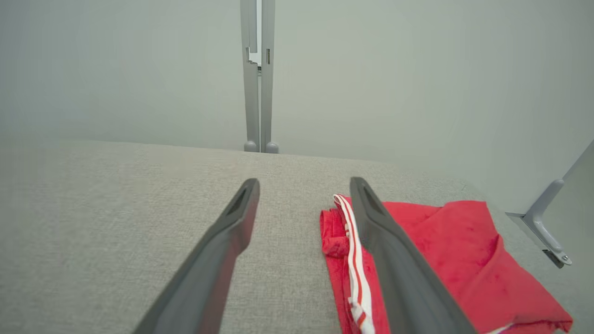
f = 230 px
In this picture, how far from the camera is the point at <41, 125> (cm)? Number only.
=> 67.9
Does the point at <323, 86> fall at a range of less than 89 centimetres from the camera?
=> Yep.
what depth is the point at <325, 257> at
Give it in cm. Number only.
=> 23.9
Which is at a greater distance from the camera, the point at <308, 33> or the point at <175, 250>?
=> point at <308, 33>
Please report the distance between the lens and the point at <418, 156>. Give it in cm. Number only.
=> 74.8
camera to the point at <224, 97> distance pls
Give it in cm. Number only.
=> 64.1
What's the distance between the point at <41, 125> and the point at <325, 257> (cm)? Number only.
=> 96.6
